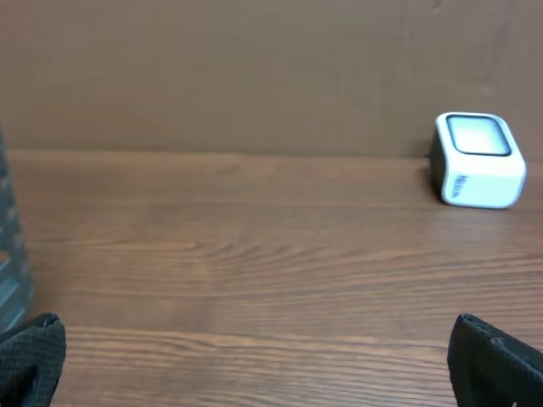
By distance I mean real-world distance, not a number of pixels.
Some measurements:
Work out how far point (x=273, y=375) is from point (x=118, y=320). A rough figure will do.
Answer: 6 inches.
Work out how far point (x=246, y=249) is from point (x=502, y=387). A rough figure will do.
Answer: 13 inches.
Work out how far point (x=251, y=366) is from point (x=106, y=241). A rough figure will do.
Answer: 9 inches.
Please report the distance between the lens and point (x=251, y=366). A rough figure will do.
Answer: 11 inches.
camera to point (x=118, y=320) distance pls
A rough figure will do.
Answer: 12 inches.
